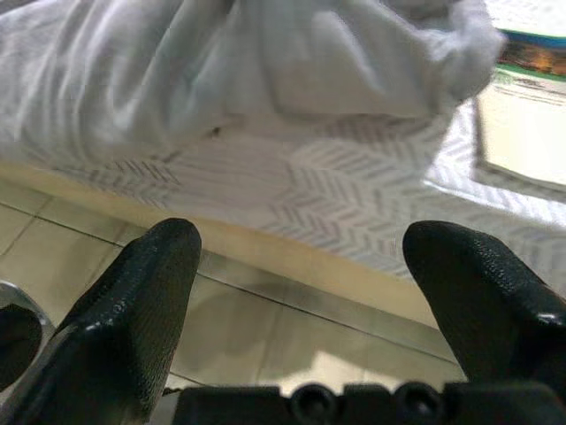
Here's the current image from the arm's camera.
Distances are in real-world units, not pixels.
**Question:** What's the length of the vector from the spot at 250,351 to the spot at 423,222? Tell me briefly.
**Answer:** Somewhere around 0.628 meters.

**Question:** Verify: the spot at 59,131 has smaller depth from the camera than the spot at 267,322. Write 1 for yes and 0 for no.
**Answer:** 1

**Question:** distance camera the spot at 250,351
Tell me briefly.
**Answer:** Depth: 0.665 meters.

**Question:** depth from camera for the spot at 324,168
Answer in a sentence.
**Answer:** That's 0.385 meters.

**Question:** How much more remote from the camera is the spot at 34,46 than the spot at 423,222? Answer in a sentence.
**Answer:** The spot at 34,46 is 0.238 meters farther back.

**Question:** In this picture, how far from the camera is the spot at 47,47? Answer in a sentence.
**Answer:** The depth is 0.336 meters.

